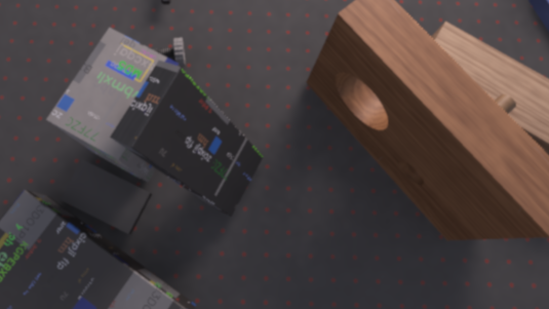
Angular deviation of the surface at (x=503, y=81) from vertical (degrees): 90
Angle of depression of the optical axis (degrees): 78
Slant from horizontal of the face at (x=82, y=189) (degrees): 0
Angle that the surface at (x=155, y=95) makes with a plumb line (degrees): 63
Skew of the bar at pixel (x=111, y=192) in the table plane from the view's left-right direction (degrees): 24
